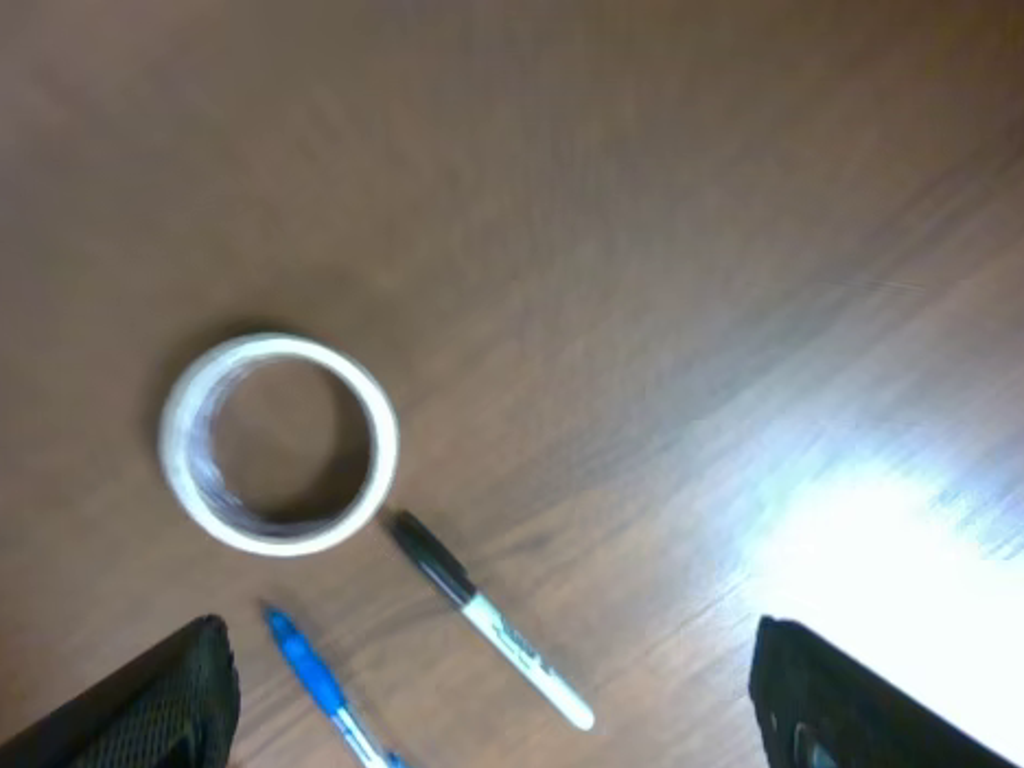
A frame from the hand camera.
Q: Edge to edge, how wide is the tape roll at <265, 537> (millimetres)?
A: 96 mm
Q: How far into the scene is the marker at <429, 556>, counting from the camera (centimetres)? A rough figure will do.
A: 32 cm
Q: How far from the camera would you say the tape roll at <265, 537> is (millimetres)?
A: 296 mm
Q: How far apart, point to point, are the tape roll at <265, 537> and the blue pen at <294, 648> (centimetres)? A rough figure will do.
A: 6 cm
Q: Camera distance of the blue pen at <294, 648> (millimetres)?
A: 316 mm
